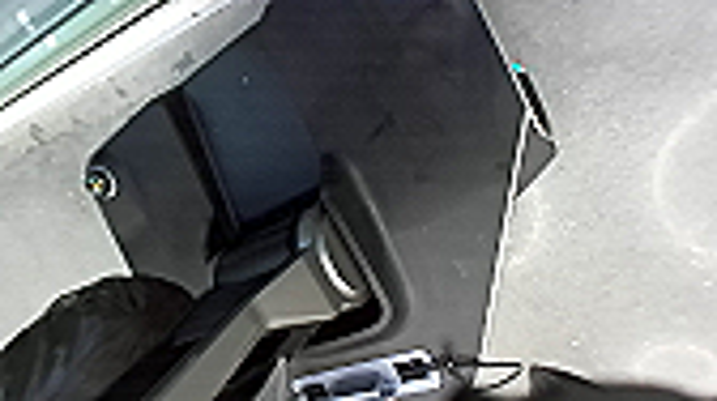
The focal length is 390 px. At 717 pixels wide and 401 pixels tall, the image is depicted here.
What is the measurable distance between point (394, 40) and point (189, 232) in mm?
402

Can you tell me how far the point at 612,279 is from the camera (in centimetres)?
71.2

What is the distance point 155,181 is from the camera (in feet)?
1.902

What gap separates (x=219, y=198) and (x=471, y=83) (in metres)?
0.373

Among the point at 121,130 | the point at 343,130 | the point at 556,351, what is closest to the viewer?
the point at 343,130

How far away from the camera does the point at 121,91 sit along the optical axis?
928 mm

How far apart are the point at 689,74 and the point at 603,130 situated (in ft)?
0.437

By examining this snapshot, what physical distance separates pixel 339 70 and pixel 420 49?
9.7 cm

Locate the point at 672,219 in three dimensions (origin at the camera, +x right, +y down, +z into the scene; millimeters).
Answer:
(536, 34, 655)

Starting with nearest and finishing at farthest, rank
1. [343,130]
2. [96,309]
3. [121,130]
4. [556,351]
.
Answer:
[96,309] → [343,130] → [121,130] → [556,351]

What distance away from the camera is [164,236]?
0.599 meters

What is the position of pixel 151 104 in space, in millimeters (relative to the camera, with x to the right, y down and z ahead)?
(-295, -137, 553)

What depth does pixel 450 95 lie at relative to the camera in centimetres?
41.5

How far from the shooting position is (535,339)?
2.608 feet

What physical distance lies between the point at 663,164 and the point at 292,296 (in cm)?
63.9

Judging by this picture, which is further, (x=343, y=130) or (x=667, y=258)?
(x=667, y=258)

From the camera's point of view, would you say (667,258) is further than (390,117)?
Yes

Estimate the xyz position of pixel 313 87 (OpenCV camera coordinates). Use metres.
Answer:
(-0.053, -0.137, 0.469)

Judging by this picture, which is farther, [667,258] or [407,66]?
[667,258]

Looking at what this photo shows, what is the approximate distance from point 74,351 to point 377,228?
0.316 meters

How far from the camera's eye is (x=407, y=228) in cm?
45.5

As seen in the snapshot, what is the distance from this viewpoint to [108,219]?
623 millimetres

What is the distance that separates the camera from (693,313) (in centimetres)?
68.9
